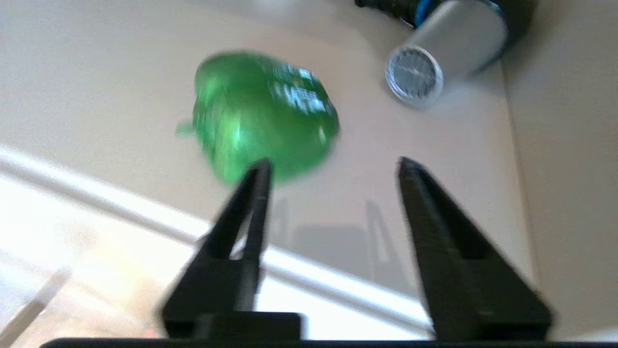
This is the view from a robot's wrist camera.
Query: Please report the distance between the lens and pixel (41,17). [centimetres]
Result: 25.3
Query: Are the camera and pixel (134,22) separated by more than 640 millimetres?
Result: nope
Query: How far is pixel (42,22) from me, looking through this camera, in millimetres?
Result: 251
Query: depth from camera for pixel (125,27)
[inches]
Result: 10.5
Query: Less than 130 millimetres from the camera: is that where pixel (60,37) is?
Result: nope
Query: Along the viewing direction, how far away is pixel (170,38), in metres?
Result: 0.266
